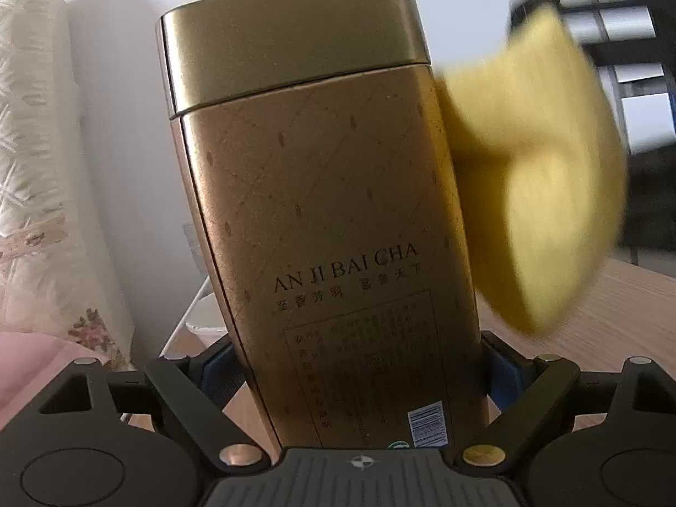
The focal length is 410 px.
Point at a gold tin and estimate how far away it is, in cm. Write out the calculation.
Position in the image: (313, 155)
Endpoints: (203, 249), (456, 194)
Size in the image = √((456 - 203)² + (249 - 194)²) = 259 px
Real size ≈ 6.4 cm
Distance = focal length × real size / size in the image = 410 × 6.4 / 259 = 10.1 cm
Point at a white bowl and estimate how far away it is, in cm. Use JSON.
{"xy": [203, 322], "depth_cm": 35.2}
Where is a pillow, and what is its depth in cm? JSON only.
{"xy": [16, 249], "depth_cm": 32.4}
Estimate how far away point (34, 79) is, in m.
0.332
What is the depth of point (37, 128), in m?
0.338
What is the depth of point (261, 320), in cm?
9.7
